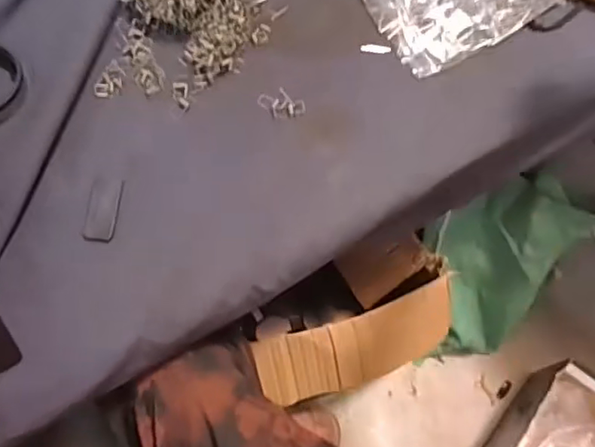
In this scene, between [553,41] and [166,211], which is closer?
[166,211]

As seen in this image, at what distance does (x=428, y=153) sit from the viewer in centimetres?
44.5

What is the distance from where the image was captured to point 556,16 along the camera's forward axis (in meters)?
0.51

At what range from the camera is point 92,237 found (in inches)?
14.98

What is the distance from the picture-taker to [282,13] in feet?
1.59

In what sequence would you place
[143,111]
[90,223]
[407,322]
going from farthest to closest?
[407,322] > [143,111] > [90,223]

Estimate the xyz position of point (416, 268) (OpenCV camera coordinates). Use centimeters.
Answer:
(13.8, 5.5, 69.2)

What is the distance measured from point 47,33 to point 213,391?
32.0cm

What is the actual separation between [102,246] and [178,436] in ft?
0.56

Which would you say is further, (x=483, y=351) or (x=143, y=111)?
(x=483, y=351)

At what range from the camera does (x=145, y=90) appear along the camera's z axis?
0.44 metres

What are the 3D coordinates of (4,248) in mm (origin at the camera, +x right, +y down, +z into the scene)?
(-201, 17, 363)

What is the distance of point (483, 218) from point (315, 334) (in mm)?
309

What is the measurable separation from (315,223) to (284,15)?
193 mm

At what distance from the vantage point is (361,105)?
0.46 meters

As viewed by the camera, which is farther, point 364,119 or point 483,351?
point 483,351

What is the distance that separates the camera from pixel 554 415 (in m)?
0.82

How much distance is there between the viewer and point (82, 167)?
1.324ft

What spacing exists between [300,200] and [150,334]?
0.15 metres

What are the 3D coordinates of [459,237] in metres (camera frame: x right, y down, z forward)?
(0.223, 0.020, 0.822)

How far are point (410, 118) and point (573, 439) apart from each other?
59.8cm

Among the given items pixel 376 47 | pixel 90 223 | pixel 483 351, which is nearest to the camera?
pixel 90 223

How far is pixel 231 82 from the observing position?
0.45 metres
